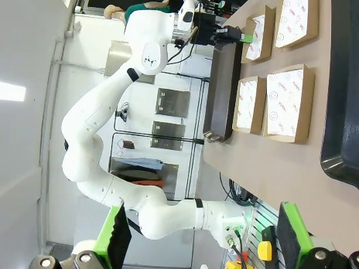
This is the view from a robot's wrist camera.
* **the plain white wall @ (2, 18) distance from viewpoint:** 2.15 m
* **extra camera distance the spot at (178, 166) compared to the bright rectangular light @ (2, 89):** 1.87 m
* **the spot at (42, 219) distance to camera:** 3.79 m
* **closer to viewer the spot at (14, 43) vs the spot at (59, 229):** the spot at (14, 43)
* **range the plain white wall @ (2, 18) to the spot at (14, 43):** 0.40 m
* **further back: the spot at (162, 217) or the spot at (144, 117):** the spot at (144, 117)
